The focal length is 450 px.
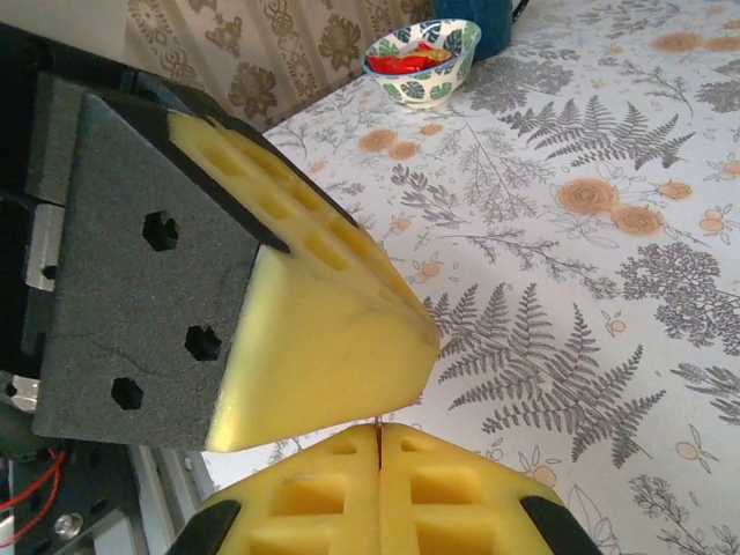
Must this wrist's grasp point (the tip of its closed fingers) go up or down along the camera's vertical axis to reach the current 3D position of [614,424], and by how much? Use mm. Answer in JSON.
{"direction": "down", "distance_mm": 39}

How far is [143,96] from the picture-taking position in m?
0.091

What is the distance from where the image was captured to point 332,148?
1.563ft

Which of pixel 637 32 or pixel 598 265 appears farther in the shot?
pixel 637 32

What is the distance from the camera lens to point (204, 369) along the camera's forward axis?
0.219 ft

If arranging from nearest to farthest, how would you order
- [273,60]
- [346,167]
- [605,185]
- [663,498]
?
[663,498] < [605,185] < [346,167] < [273,60]

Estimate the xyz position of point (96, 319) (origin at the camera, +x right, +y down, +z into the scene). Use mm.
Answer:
(-42, 7, 69)

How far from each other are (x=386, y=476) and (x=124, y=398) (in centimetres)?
4.4

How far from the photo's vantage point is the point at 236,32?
0.545m

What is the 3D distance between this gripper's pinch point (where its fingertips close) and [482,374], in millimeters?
184

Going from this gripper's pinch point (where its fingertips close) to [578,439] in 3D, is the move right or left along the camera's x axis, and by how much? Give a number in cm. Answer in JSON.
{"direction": "right", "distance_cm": 10.3}

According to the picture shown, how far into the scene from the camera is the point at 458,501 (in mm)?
73

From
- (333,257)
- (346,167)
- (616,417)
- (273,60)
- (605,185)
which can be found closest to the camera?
(333,257)

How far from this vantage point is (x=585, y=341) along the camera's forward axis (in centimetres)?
26.0

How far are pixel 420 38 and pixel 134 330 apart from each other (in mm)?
515

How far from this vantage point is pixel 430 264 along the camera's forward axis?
0.332 metres

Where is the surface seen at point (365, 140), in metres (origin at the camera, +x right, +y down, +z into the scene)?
(-0.008, -0.142, 0.469)

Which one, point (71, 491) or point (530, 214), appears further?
point (530, 214)

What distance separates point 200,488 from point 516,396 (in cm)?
19.2

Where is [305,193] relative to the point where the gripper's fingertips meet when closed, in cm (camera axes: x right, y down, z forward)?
(-1.6, -5.4, 0.5)

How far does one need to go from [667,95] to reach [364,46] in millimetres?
409

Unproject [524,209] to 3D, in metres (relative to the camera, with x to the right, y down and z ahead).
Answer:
(0.115, -0.051, 0.343)

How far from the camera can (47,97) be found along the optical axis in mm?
68

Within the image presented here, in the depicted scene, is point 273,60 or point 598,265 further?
point 273,60

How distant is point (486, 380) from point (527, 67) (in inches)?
14.62

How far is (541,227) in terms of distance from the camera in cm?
32.7

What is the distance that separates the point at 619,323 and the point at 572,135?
19.4 centimetres
